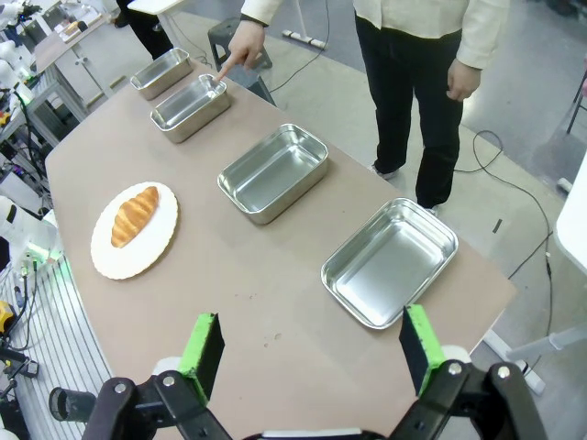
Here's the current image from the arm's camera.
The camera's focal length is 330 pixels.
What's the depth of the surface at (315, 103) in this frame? 199.7 cm
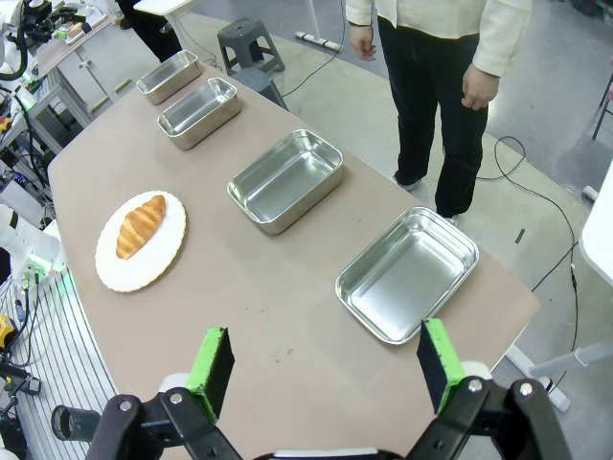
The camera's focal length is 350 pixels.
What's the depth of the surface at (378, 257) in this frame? 49.2 cm
